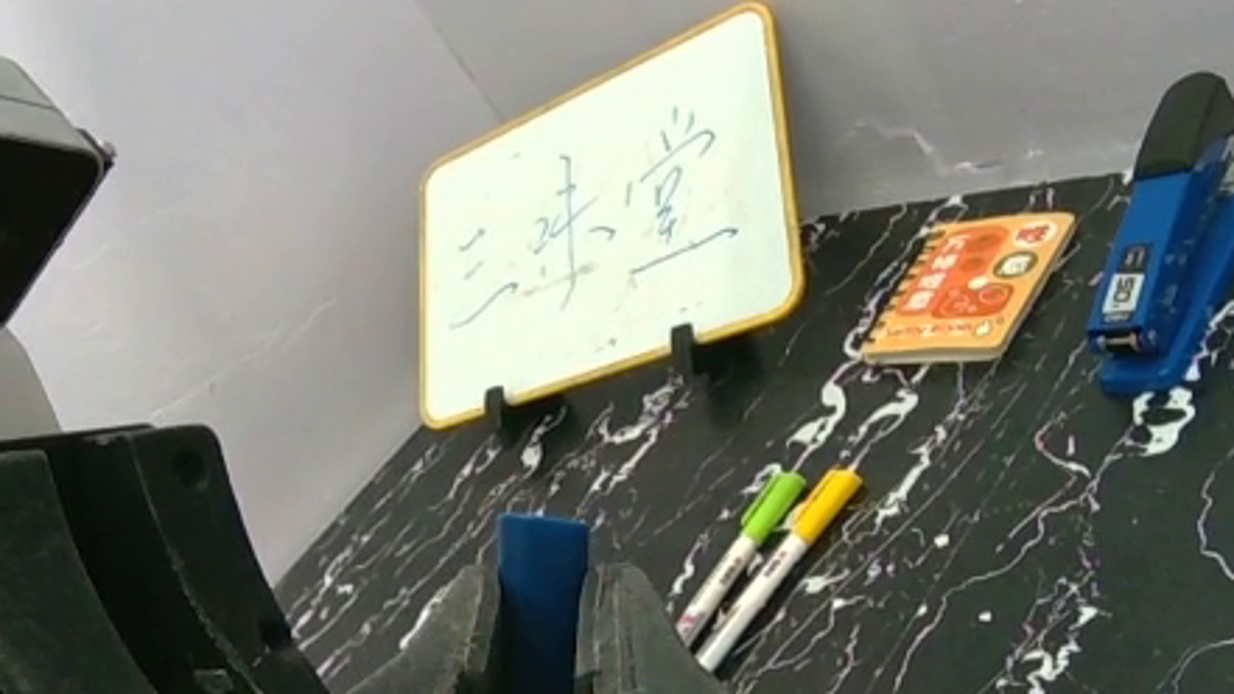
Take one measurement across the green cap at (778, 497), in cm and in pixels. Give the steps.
Physical span: about 4.0 cm
Edge pixels: (747, 538), (797, 473)
Apparent span = sqrt((797 - 747)^2 + (538 - 473)^2) = 82 px
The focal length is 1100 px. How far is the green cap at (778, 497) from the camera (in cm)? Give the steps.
Distance from the camera = focal length * physical span / apparent span = 1100 * 4.0 / 82 = 53.7 cm
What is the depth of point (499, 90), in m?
0.889
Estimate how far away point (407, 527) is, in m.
0.739
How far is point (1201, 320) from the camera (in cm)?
44.6
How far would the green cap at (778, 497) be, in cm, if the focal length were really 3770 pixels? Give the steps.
Distance from the camera = focal length * physical span / apparent span = 3770 * 4.0 / 82 = 183.9 cm
